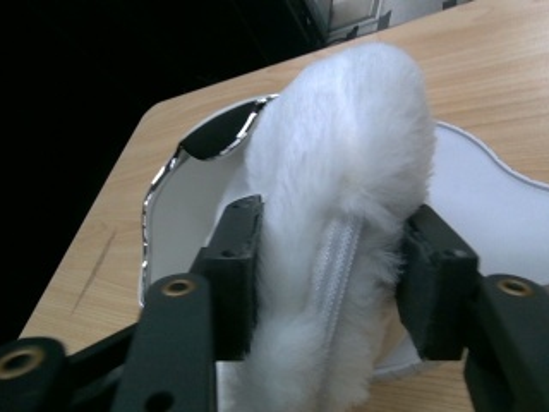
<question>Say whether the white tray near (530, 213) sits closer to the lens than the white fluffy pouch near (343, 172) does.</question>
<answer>nope</answer>
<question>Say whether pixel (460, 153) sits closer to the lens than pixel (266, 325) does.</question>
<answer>nope</answer>
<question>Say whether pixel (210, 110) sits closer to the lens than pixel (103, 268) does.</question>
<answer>nope</answer>
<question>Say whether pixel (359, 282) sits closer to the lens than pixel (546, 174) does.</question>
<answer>yep</answer>
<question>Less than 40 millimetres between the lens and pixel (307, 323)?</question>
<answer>nope</answer>
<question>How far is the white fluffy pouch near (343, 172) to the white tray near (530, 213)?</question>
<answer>140 millimetres</answer>
